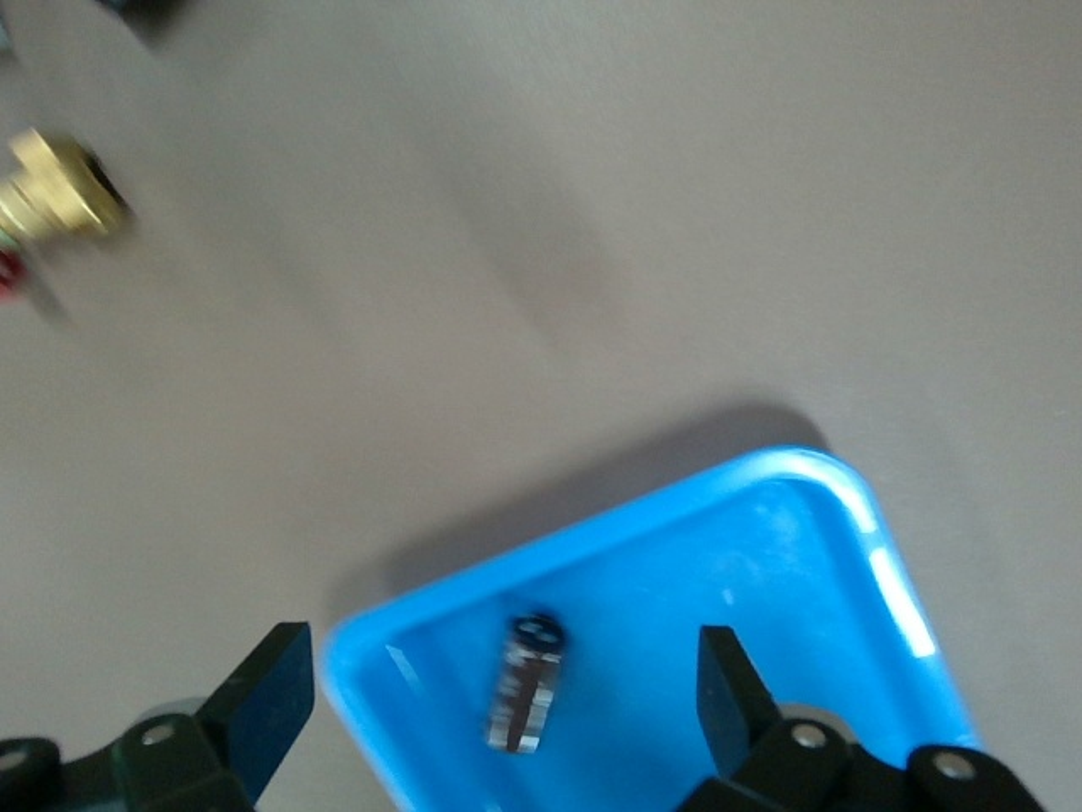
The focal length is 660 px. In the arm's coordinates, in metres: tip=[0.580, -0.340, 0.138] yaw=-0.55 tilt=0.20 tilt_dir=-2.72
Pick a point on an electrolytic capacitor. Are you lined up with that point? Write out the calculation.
Electrolytic capacitor: pixel (535, 643)
Where the gripper would land: (558, 471)
Gap right in the picture ~ -0.010 m
Gap up in the picture ~ -0.075 m
Picture right, in the arm's axes = (cos(yaw), sin(yaw)) = (cos(-0.55), sin(-0.55)) = (0.853, -0.523)
Picture up, in the arm's axes = (-sin(yaw), cos(yaw)) = (0.523, 0.853)
Move = gap right * picture right + gap up * picture up = -0.010 * (0.853, -0.523) + (-0.075) * (0.523, 0.853) = (-0.048, -0.059) m
New position = tip + move = (0.580, -0.340) + (-0.048, -0.059) = (0.532, -0.399) m
Length of the move = sqrt((-0.048)**2 + (-0.059)**2) = 0.076 m
Lined up (within 0.02 m)? 0.076 >= 0.02, so no
